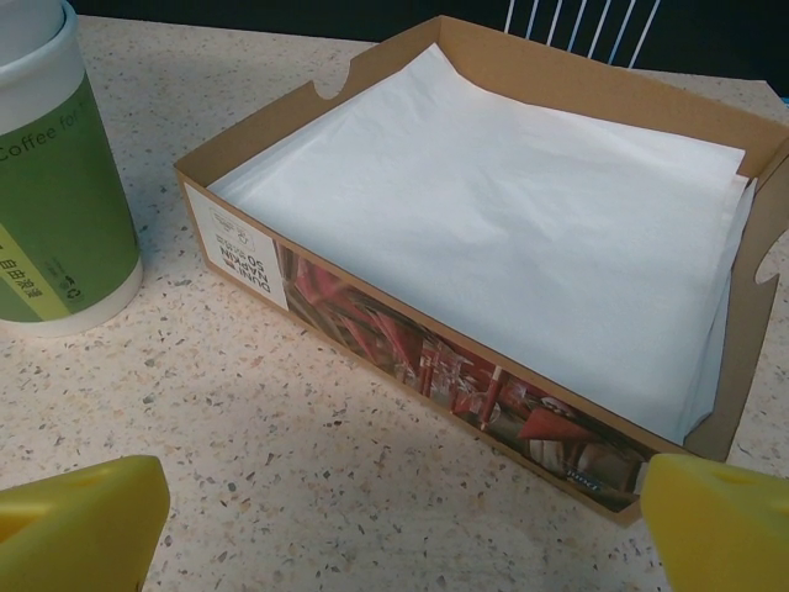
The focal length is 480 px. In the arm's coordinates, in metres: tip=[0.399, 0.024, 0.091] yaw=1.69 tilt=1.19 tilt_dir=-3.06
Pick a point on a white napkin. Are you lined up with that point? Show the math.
White napkin: pixel (562, 237)
Spot straight below the gripper: (383, 576)
Error right in the picture ≈ 0.082 m
Error up in the picture ≈ 0.138 m
Picture right, in the arm's axes = (cos(yaw), sin(yaw)) = (cos(1.69), sin(1.69)) = (-0.119, 0.993)
Picture up, in the arm's axes = (-sin(yaw), cos(yaw)) = (-0.993, -0.119)
Move = error right × picture right + error up × picture up = 0.082 × (-0.119, 0.993) + 0.138 × (-0.993, -0.119) = (-0.147, 0.065) m
Target = tip + move = (0.399, 0.024) + (-0.147, 0.065) = (0.252, 0.089) m
Length of the move = √((-0.147)² + 0.065²) = 0.161 m
Lined up (within 0.02 m)? 0.161 ≥ 0.02, so no
